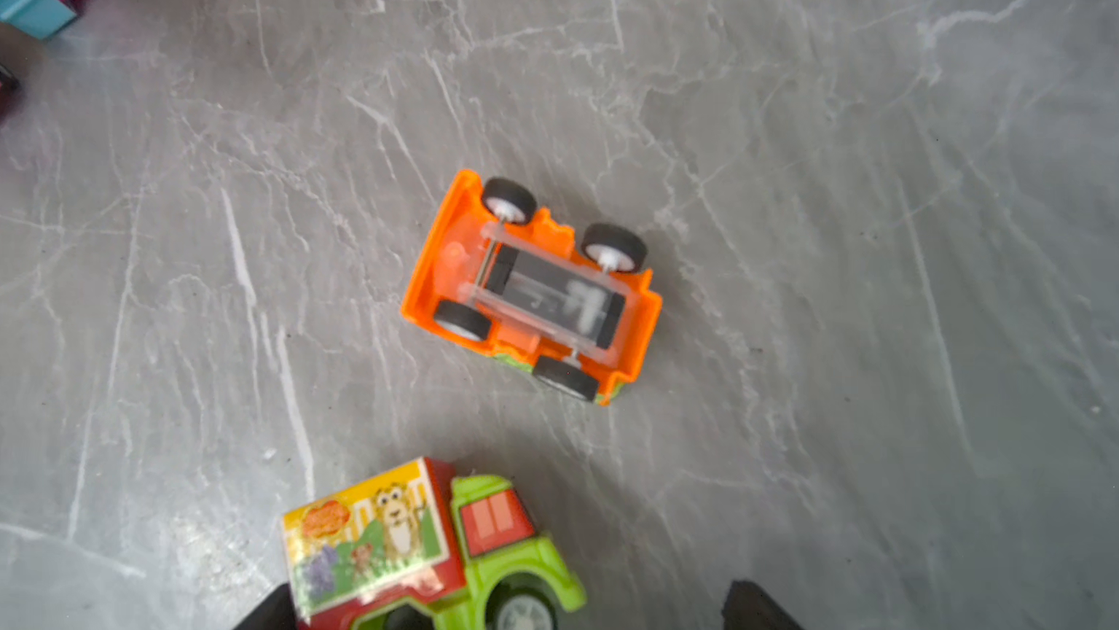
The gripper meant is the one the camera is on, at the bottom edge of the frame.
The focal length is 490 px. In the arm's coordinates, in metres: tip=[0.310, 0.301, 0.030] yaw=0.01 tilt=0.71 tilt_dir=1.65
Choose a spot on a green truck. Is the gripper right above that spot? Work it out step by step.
Green truck: pixel (430, 569)
Going straight down, the gripper lands at: (509, 606)
Offset right in the image ~ -0.013 m
Offset up in the image ~ 0.008 m
Image right, in the arm's axes = (cos(yaw), sin(yaw)) = (cos(0.01), sin(0.01)) = (1.000, 0.010)
Image up, in the arm's axes = (-sin(yaw), cos(yaw)) = (-0.010, 1.000)
Move = offset right * image right + offset up * image up = -0.013 * (1.000, 0.010) + 0.008 * (-0.010, 1.000) = (-0.013, 0.008) m
Goal = tip + move = (0.310, 0.301) + (-0.013, 0.008) = (0.297, 0.309) m
Distance to move = sqrt((-0.013)**2 + 0.008**2) = 0.015 m
Lined up (within 0.02 m)? 0.015 < 0.02, so yes
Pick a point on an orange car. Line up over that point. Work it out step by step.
Orange car: pixel (529, 291)
Going straight down, the gripper lands at: (509, 606)
Offset right in the image ~ 0.005 m
Offset up in the image ~ 0.055 m
Image right, in the arm's axes = (cos(yaw), sin(yaw)) = (cos(0.01), sin(0.01)) = (1.000, 0.010)
Image up, in the arm's axes = (-sin(yaw), cos(yaw)) = (-0.010, 1.000)
Move = offset right * image right + offset up * image up = 0.005 * (1.000, 0.010) + 0.055 * (-0.010, 1.000) = (0.004, 0.055) m
Goal = tip + move = (0.310, 0.301) + (0.004, 0.055) = (0.314, 0.356) m
Distance to move = sqrt(0.004**2 + 0.055**2) = 0.055 m
Already lined up (within 0.02 m)? 0.055 >= 0.02, so no
